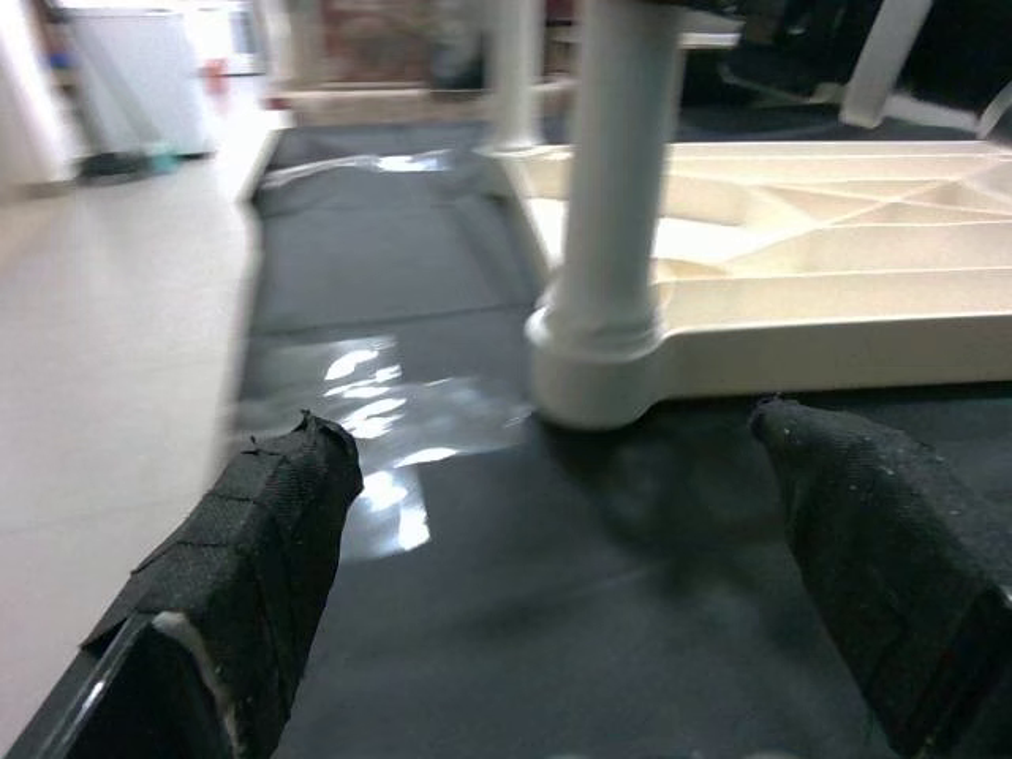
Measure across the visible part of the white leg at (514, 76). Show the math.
True span ≈ 3.9 cm
Endpoints: (492, 76), (537, 76)
Span in the image = 537 - 492 = 45 px
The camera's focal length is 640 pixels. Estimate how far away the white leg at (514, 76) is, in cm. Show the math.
Depth = focal length × true span / span in the image = 640 × 3.9 / 45 = 55.5 cm
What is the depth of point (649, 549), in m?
0.22
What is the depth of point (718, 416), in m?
0.29
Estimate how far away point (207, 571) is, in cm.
6.4
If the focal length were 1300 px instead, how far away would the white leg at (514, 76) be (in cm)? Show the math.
Depth = focal length × true span / span in the image = 1300 × 3.9 / 45 = 112.7 cm
